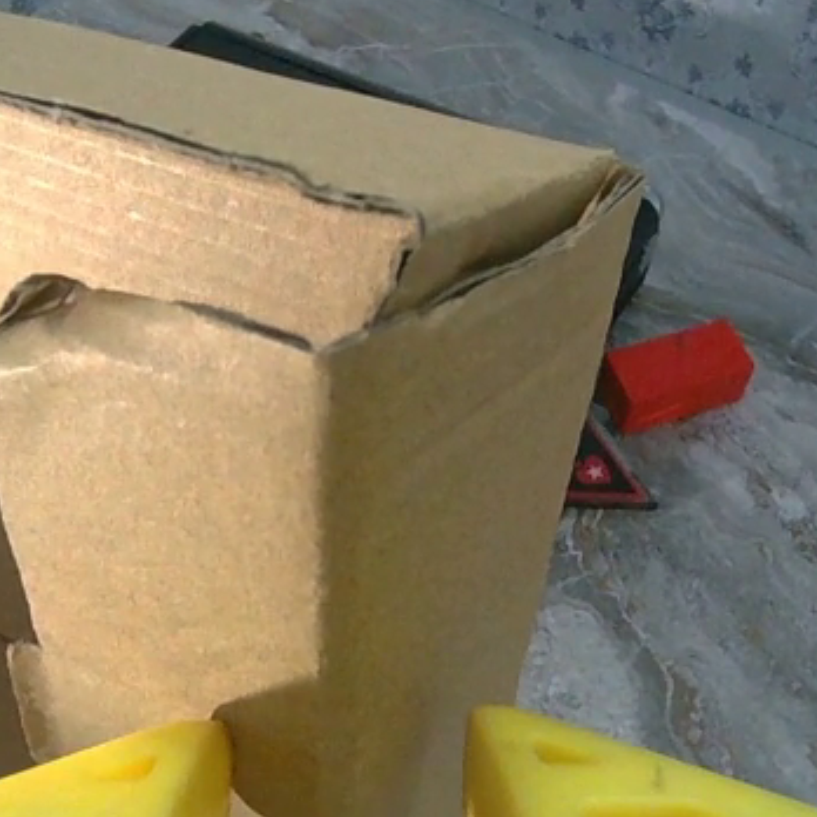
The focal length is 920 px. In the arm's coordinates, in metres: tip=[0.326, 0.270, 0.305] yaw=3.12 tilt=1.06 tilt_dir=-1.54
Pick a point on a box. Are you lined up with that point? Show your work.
Box: pixel (280, 383)
Where the gripper would land if lowered straight down: (344, 756)
Gap right in the image ≈ 0.001 m
Gap up in the image ≈ 0.015 m
Image right, in the arm's axes = (cos(yaw), sin(yaw)) = (cos(3.12), sin(3.12)) = (-1.000, 0.022)
Image up, in the arm's axes = (-sin(yaw), cos(yaw)) = (-0.022, -1.000)
Move = gap right × image right + gap up × image up = 0.001 × (-1.000, 0.022) + 0.015 × (-0.022, -1.000) = (-0.001, -0.015) m
Target = tip + move = (0.326, 0.270) + (-0.001, -0.015) = (0.325, 0.255) m
Distance to move = √((-0.001)² + (-0.015)²) = 0.015 m
Lined up (within 0.02 m)? 0.015 < 0.02, so yes
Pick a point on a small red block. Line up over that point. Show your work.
Small red block: pixel (667, 379)
Where the gripper would land if lowered straight down: (344, 756)
Gap right in the image ≈ 0.123 m
Gap up in the image ≈ 0.222 m
Image right, in the arm's axes = (cos(yaw), sin(yaw)) = (cos(3.12), sin(3.12)) = (-1.000, 0.022)
Image up, in the arm's axes = (-sin(yaw), cos(yaw)) = (-0.022, -1.000)
Move = gap right × image right + gap up × image up = 0.123 × (-1.000, 0.022) + 0.222 × (-0.022, -1.000) = (-0.128, -0.219) m
Target = tip + move = (0.326, 0.270) + (-0.128, -0.219) = (0.198, 0.051) m
Distance to move = √((-0.128)² + (-0.219)²) = 0.254 m
Lined up before the move (within 0.02 m)? 0.254 ≥ 0.02, so no
